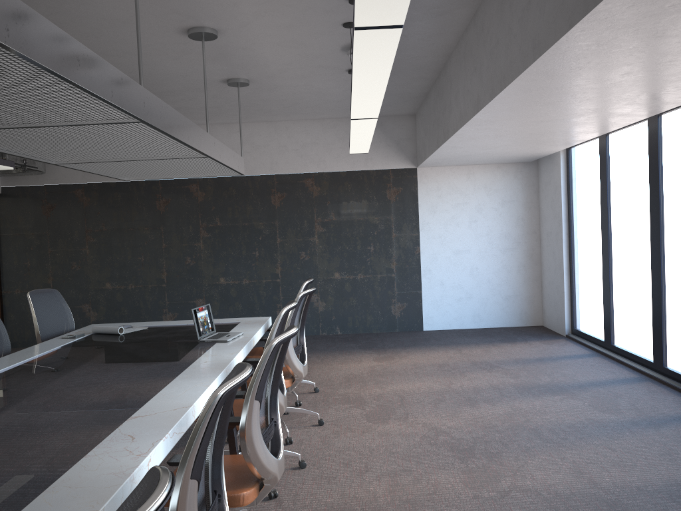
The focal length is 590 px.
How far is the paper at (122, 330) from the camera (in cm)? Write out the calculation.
Endpoints: (91, 328), (147, 328)
True size ≈ 54.5 cm
Size in pixels = 147 - 91 = 56 px
Distance = focal length · true size / size in pixels = 590 · 54.5 / 56 = 574.2 cm
